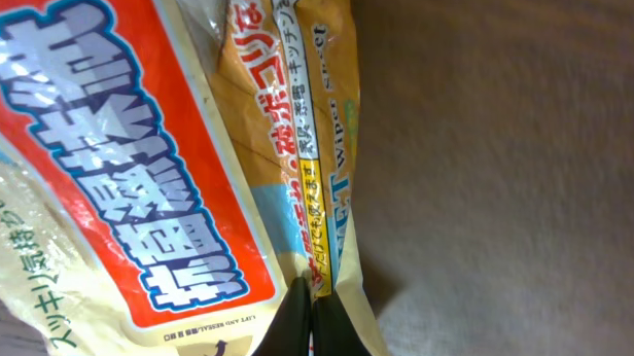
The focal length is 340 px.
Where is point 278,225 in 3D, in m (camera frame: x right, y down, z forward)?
(-0.010, 0.013, 0.090)

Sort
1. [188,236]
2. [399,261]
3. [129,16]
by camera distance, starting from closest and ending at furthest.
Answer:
1. [129,16]
2. [188,236]
3. [399,261]

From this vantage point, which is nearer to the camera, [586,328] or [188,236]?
[188,236]

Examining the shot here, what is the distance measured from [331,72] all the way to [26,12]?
2.54 inches

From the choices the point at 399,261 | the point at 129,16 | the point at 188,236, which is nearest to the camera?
the point at 129,16

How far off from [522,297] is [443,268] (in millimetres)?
33

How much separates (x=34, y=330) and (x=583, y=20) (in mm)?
222

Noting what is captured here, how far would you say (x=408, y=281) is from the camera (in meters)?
0.122

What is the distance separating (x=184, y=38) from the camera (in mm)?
73

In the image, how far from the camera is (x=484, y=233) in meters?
0.117

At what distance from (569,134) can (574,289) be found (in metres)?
0.058

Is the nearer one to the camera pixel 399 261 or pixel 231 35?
pixel 231 35

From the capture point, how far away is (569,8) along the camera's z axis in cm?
10.0

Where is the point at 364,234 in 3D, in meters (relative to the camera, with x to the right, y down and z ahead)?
(0.017, 0.020, 0.118)

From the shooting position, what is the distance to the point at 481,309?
0.124 m

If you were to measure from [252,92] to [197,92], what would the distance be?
0.013 m

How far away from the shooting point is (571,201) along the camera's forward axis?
114 millimetres

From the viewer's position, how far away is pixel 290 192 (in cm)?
8.6

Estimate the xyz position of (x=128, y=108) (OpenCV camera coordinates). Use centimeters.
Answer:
(-4.4, -1.6, 7.6)

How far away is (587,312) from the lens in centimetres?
12.4

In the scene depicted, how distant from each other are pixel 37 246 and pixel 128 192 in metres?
0.038

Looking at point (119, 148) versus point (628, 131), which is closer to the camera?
point (119, 148)

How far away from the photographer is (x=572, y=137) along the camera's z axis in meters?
0.109
